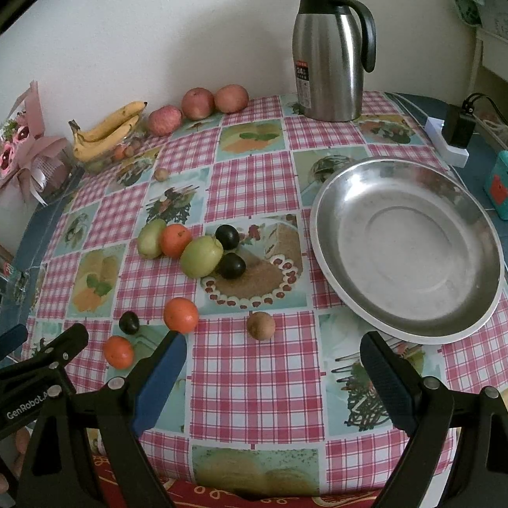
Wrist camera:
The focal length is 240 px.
For the empty steel plate versus the brown fruit, closer to the camera is the brown fruit.
In reality, the brown fruit is 2.6 centimeters wide.
From the empty steel plate at x=405, y=250 to the brown fruit at x=260, y=326 it is 18.0 centimeters.
